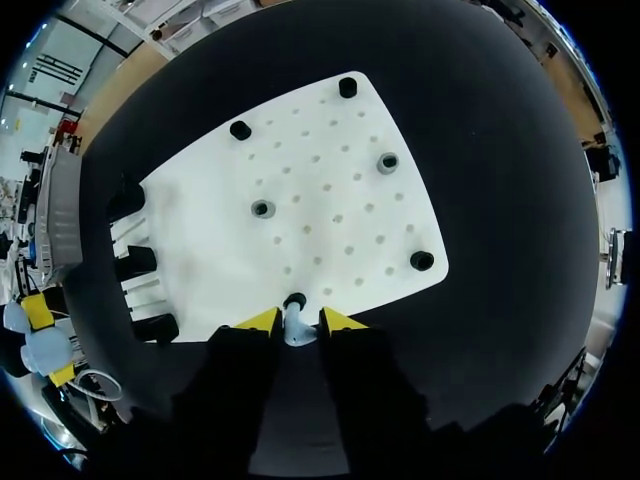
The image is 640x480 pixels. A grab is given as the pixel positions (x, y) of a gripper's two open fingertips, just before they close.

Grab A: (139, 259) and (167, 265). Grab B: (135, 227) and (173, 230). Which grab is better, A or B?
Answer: A

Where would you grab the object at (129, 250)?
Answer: [[142, 233], [163, 283]]

